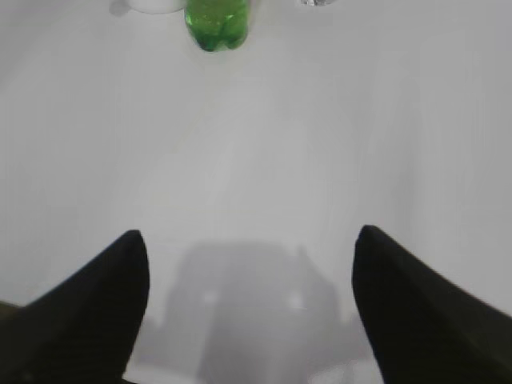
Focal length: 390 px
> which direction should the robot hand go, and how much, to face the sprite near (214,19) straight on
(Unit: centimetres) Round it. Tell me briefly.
You'd go 3 cm left and 6 cm up.
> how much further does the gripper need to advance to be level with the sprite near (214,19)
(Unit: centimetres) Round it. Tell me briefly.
About 27 cm.
